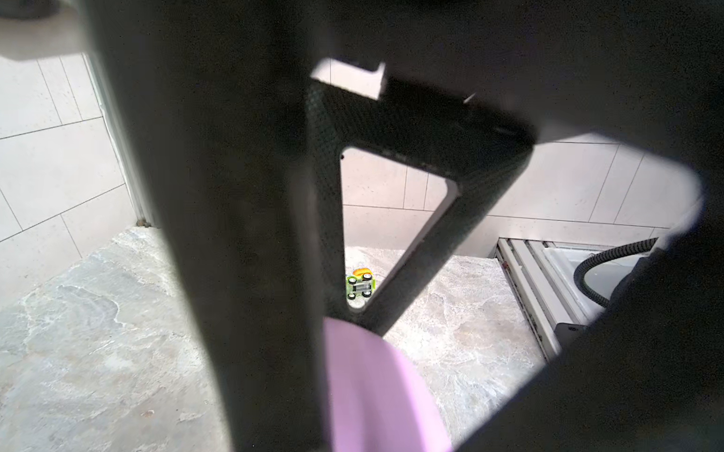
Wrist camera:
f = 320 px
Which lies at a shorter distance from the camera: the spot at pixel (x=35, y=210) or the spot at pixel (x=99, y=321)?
The spot at pixel (x=99, y=321).

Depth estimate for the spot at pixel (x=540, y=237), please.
591 mm.

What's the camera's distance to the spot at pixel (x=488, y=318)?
423 mm.

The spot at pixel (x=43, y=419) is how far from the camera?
282 mm.

